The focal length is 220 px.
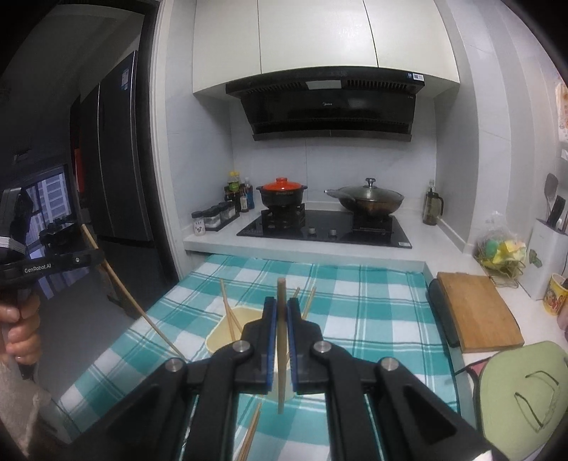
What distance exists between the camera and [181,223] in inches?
37.16

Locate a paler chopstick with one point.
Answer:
(281, 355)

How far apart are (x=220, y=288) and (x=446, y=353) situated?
0.697 m

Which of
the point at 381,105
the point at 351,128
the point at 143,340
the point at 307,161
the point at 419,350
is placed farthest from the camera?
the point at 307,161

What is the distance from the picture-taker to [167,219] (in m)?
0.865

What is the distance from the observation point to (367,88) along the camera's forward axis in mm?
753

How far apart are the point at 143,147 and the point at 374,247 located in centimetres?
104.5

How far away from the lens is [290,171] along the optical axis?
49.75 inches

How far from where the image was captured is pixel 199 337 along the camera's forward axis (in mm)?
502

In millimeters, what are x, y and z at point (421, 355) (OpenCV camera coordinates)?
(330, 256, 380)

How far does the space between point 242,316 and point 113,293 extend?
76.22 inches

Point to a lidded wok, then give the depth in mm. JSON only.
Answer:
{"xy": [367, 200], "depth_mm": 813}

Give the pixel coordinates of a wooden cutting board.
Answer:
(476, 312)

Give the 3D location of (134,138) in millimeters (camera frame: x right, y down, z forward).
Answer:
(-676, -494, 754)

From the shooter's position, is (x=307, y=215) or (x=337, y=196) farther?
(x=307, y=215)

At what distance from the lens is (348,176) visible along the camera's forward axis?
1172 mm

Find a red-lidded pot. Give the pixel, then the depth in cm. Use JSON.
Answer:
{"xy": [282, 195], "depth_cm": 98.9}

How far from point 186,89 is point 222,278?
921mm

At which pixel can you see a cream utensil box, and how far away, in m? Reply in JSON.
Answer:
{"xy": [227, 330], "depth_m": 0.403}

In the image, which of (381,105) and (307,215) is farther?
(307,215)

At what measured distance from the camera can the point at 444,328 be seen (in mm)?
398

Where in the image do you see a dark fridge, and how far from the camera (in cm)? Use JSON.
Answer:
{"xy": [114, 160], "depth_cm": 85.6}

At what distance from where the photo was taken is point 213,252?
3.040 ft
